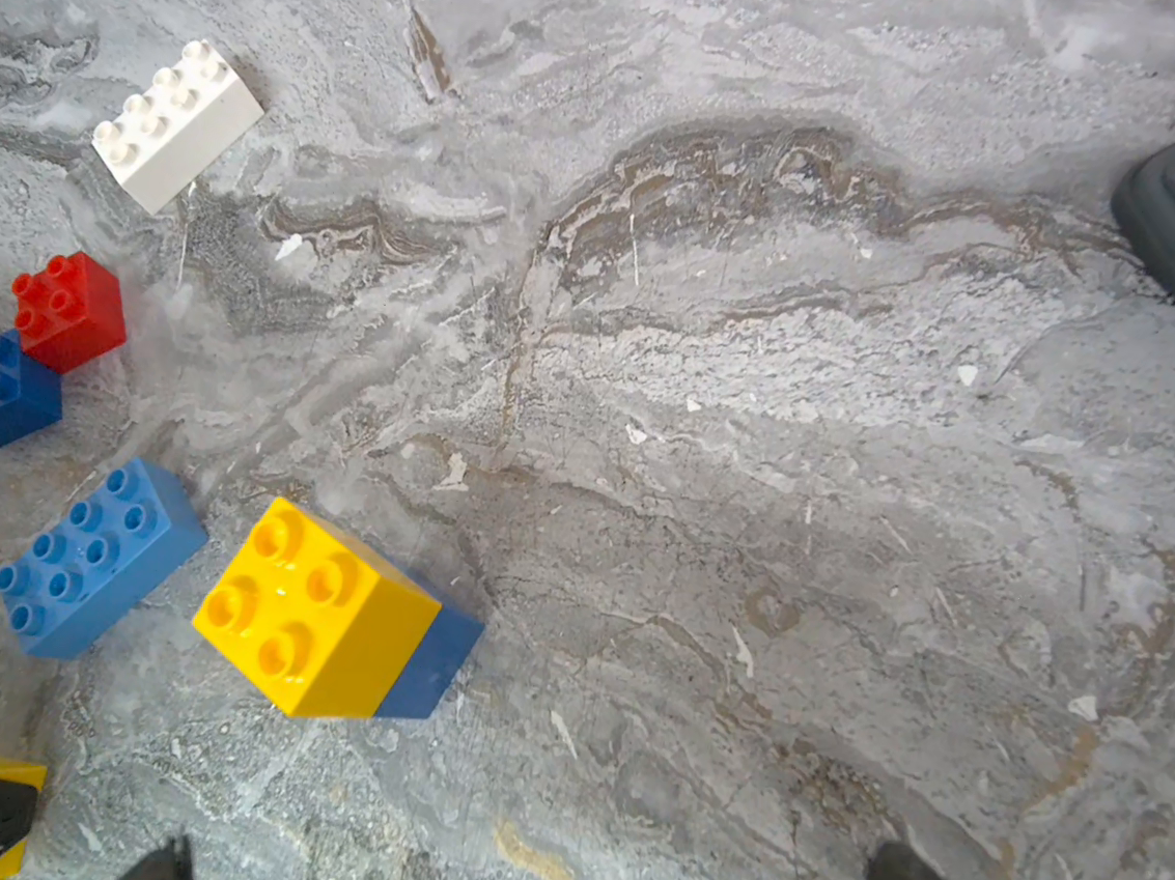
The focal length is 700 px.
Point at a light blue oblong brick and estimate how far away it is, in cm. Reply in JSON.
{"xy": [99, 560], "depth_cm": 23.4}
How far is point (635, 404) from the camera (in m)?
0.226
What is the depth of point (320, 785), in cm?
21.5
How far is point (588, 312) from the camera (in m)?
0.239
